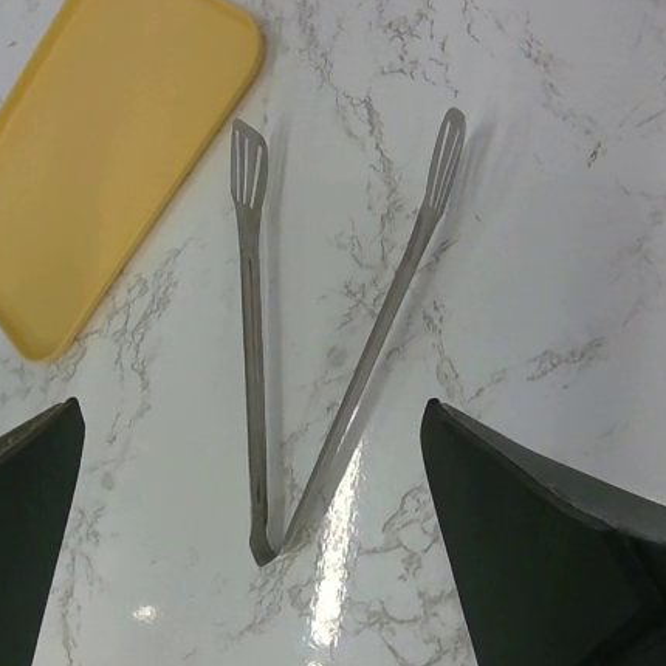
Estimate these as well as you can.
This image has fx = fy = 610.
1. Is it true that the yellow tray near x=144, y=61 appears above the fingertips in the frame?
Yes.
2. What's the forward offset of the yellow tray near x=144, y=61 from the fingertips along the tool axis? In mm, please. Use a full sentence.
Looking down the gripper's axis, the fingertips are behind the yellow tray near x=144, y=61 by 390 mm.
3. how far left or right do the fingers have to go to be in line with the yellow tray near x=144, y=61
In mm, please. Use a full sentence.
With respect to the gripper tips, the lateral displacement of the yellow tray near x=144, y=61 is 84 mm left.
